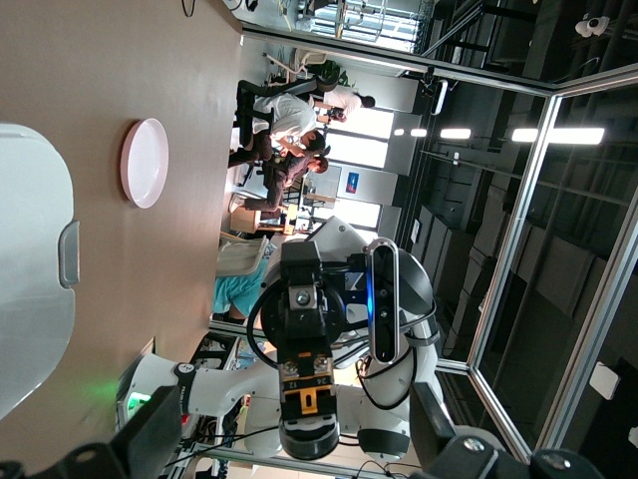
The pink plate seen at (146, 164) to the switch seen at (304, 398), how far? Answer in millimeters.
Approximately 707 millimeters.

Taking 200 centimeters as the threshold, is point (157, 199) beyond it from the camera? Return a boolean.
False

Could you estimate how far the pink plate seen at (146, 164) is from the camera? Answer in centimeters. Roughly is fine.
The pink plate seen at (146, 164) sits about 78 centimeters away.

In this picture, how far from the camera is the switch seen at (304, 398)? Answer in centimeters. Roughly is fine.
About 21 centimeters from the camera.

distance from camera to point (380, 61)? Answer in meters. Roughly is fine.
It's roughly 1.34 meters from the lens.

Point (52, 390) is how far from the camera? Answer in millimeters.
611 millimeters from the camera.

